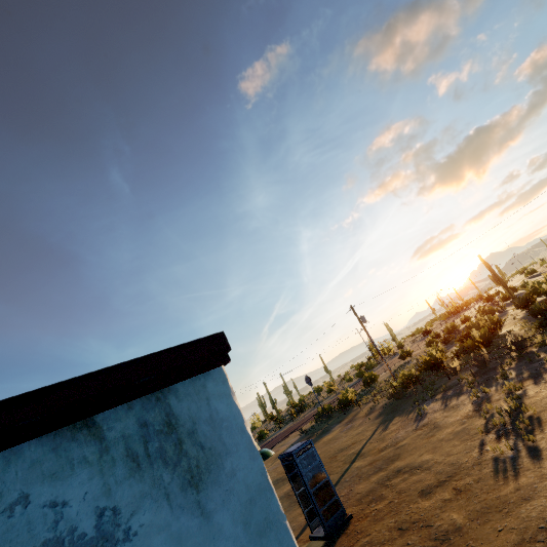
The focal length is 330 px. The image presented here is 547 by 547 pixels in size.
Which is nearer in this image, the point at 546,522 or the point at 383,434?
the point at 546,522

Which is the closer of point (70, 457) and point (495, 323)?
point (70, 457)

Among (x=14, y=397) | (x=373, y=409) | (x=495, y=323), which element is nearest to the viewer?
(x=14, y=397)

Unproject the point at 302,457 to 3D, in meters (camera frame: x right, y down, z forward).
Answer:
(1.02, 6.48, 11.87)

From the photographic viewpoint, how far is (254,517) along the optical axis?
2.33 metres

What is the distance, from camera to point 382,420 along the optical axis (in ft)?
74.4

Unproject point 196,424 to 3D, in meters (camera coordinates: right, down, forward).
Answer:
(-0.57, 1.11, 2.47)

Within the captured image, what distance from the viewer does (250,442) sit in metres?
2.59

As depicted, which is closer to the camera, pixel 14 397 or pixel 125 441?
pixel 14 397

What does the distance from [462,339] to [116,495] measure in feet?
126

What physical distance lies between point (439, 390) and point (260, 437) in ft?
111

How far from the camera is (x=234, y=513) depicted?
2.29 m

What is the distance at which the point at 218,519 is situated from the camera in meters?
2.23

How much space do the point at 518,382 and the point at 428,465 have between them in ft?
23.4

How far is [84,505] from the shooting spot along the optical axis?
1.96 metres

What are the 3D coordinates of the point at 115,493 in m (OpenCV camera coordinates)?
(-0.96, 1.33, 2.05)

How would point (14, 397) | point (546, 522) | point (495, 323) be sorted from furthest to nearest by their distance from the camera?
point (495, 323)
point (546, 522)
point (14, 397)

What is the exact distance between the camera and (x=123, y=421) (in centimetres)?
226

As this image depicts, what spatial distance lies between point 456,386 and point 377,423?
223 inches

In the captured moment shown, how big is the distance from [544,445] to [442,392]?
41.4ft

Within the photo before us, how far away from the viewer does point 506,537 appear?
6.99m

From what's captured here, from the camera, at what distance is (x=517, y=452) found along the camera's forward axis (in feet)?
32.4

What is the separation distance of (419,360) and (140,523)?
4479 centimetres
